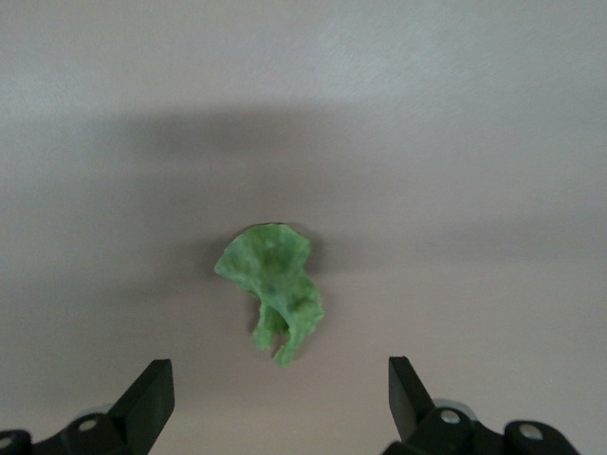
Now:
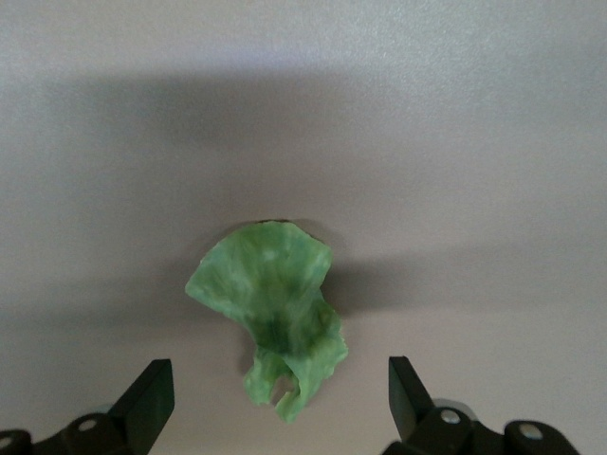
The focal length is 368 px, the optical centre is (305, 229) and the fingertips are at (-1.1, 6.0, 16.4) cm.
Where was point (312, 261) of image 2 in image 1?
[297, 249]
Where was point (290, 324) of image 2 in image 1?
[284, 289]
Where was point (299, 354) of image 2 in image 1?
[289, 310]
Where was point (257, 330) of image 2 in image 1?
[262, 291]
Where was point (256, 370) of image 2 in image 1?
[261, 320]
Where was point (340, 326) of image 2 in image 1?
[318, 295]
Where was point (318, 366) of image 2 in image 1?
[302, 319]
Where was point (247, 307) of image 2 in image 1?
[255, 277]
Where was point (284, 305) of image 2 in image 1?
[279, 276]
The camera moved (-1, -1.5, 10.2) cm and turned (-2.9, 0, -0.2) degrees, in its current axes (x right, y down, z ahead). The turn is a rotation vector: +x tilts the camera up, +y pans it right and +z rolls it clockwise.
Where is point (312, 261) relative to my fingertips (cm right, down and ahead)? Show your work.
In image 1: (297, 249)
Lens distortion: small, but the point shifts too little to triangulate reliably
Depth by eye ≈ 18.7 cm
Right of the camera = (x - centre x) · depth / focal length = (312 - 305) · 18.7 / 368 = 0.4 cm
Down from the camera = (y - centre y) · depth / focal length = (261 - 229) · 18.7 / 368 = 1.6 cm
From the fingertips = (right, down, depth) - fingertips = (0.4, 1.6, 18.7) - (-1.1, 6.0, 16.4) = (1.5, -4.4, 2.3) cm
Between the fingers? no
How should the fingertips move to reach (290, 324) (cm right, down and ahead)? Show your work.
In image 1: (284, 289)
Lens distortion: small
Corrected for the turn = (284, 289) rotated by (2.9, 0, 0.2) degrees = (284, 270)
Parallax in y = 270 - 324 = -54 px
Pixels from centre = 270 - 229 = 41 px
Depth = (focal length · move down - pixels from centre · move ahead) / parallax = (368 · (-1.5) - 41 · 10.2) / (-54) = (-552 - 418.2) / (-54) = -970.2 / (-54) = 18.0 cm
Right of the camera = (x - centre x) · depth / focal length = (290 - 305) · 18.0 / 368 = -0.7 cm
Down from the camera = (y - centre y) · depth / focal length = (324 - 229) · 18.0 / 368 = 4.6 cm
From the fingertips = (right, down, depth) - fingertips = (-0.7, 4.6, 18.0) - (-1.1, 6.0, 16.4) = (0.4, -1.4, 1.6) cm
Between the fingers? no
